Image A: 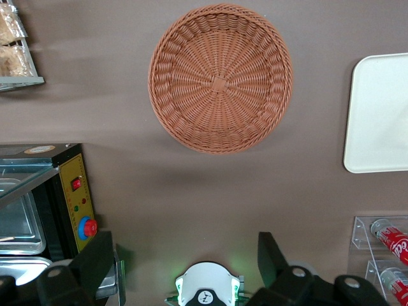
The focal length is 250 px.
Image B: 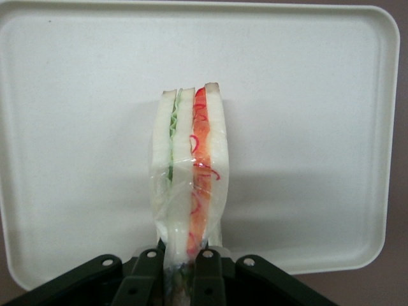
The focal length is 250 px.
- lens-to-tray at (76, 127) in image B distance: 23 centimeters.
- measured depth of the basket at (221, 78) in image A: 53 centimeters.
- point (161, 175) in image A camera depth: 63 centimeters.
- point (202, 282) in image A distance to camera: 64 centimeters.
